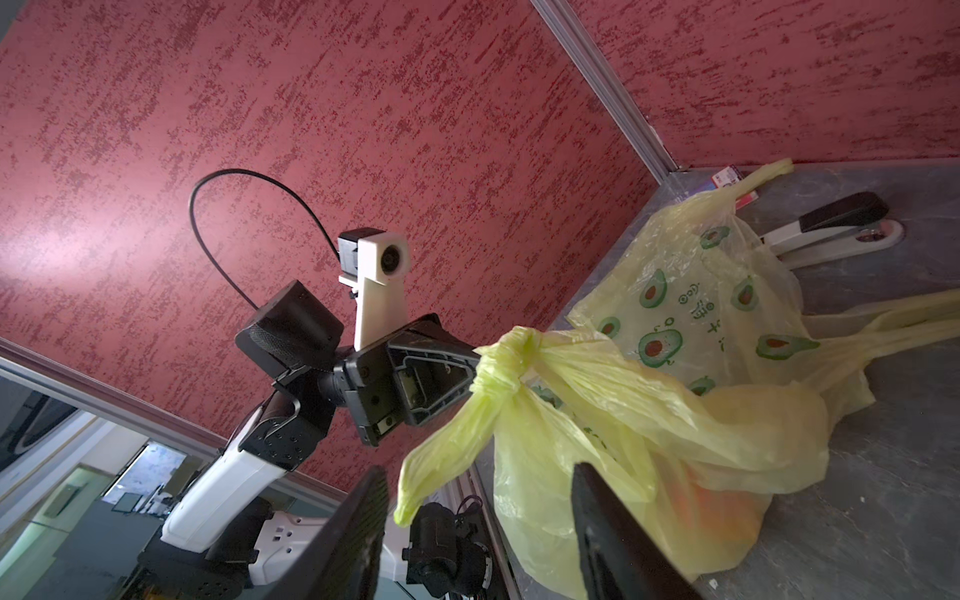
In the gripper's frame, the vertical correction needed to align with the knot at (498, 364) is 3.2 centimetres down.
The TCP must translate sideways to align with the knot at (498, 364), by 1.2 centimetres to the right.
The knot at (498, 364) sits 19.3 centimetres from the camera.
